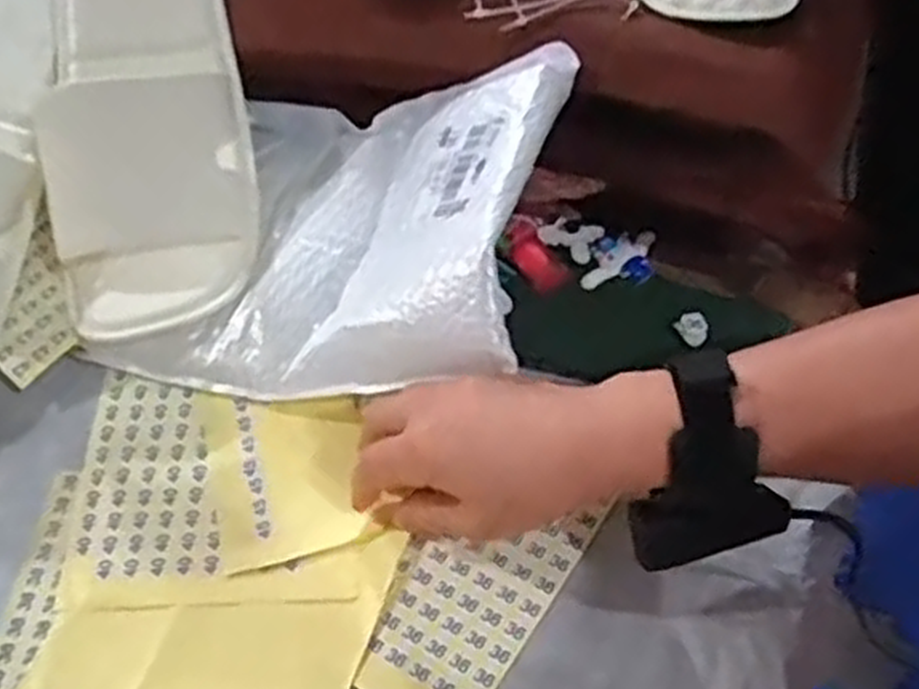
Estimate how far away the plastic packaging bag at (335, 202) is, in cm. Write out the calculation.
Endpoints: (90, 356), (575, 57)
True span: about 32.1 cm
Span in pixels = sqrt((575 - 90)^2 + (356 - 57)^2) = 570 px
Focal length: about 960 px
Depth = focal length * true span / span in pixels = 960 * 32.1 / 570 = 54.1 cm
